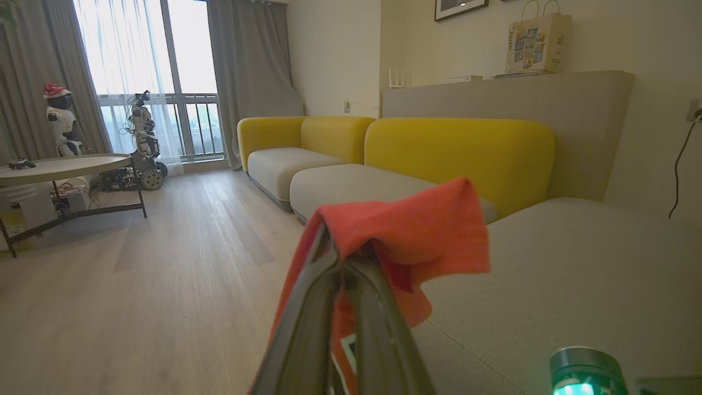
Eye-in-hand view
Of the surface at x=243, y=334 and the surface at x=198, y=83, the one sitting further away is the surface at x=198, y=83.
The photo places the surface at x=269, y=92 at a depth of 3.53 m.
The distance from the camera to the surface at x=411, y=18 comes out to 2.28 m.
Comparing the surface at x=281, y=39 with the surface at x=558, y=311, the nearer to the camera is the surface at x=558, y=311.
